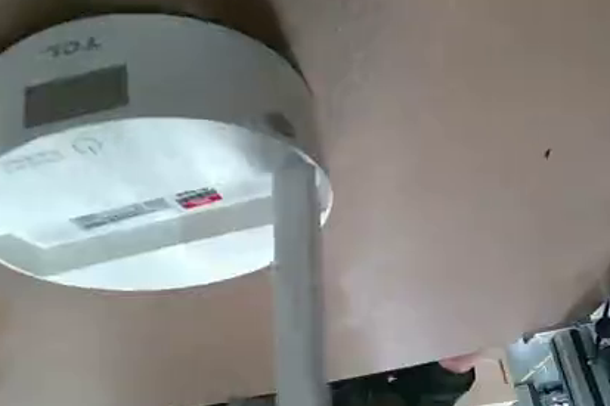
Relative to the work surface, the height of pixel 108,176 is 3.7 cm.
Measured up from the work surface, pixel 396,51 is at 0.0 cm.
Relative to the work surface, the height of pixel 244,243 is 3.6 cm.
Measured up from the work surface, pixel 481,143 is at 0.0 cm.
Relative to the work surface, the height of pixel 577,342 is 2.0 cm.
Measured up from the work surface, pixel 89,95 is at 2.8 cm.
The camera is 13.5 cm above the work surface.
